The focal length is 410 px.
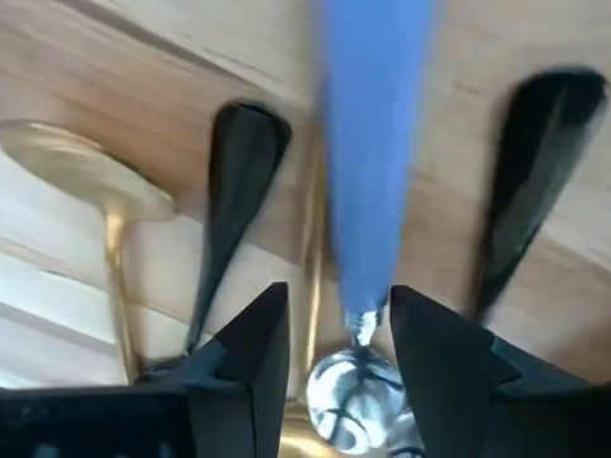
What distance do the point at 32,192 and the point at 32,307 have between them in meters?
0.069

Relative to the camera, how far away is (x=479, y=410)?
2.48 inches

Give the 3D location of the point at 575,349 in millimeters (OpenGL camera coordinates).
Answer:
(81, -36, -120)

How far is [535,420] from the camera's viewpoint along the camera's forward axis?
0.050 metres

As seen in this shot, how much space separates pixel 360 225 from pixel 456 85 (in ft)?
0.110

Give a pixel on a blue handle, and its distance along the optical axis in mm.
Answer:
(368, 140), 75 mm

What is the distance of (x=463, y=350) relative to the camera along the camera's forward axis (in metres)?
0.069

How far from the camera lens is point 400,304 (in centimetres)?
9.5

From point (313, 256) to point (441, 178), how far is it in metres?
0.040

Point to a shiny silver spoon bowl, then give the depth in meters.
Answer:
[341,381], 0.129 meters

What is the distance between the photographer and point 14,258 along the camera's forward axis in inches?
5.76

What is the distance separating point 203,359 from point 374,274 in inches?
2.00

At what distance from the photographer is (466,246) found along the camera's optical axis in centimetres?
10.3

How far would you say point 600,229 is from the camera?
9.2 cm

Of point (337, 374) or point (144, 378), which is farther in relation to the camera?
point (144, 378)

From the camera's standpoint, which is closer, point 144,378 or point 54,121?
point 54,121

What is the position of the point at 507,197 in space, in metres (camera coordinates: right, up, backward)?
(0.045, 0.007, -0.091)

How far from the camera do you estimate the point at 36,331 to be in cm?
18.0
